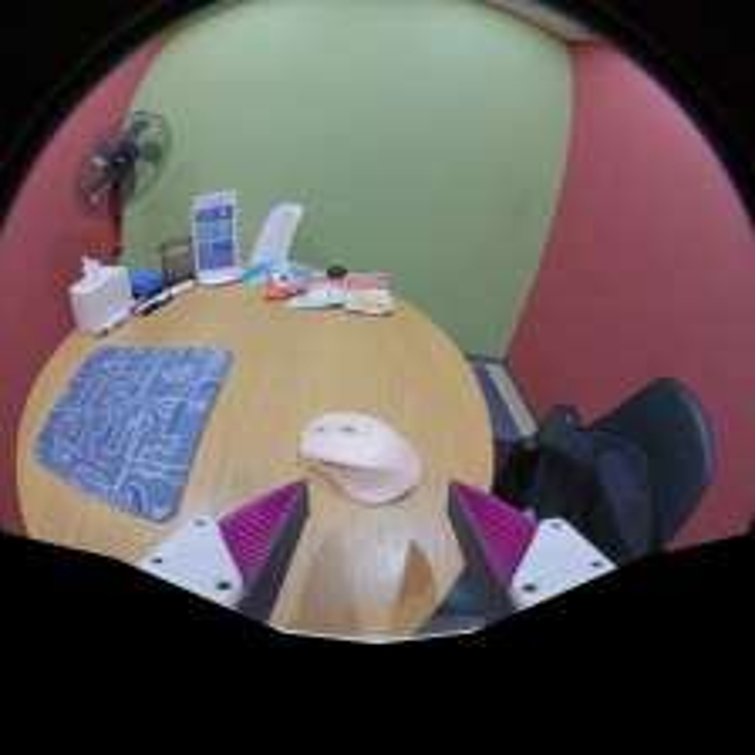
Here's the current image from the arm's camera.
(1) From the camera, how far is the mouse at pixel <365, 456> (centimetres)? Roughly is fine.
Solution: about 24 cm
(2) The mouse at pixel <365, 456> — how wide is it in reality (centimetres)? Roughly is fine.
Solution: about 7 cm
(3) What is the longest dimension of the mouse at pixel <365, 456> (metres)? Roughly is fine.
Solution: about 0.11 m
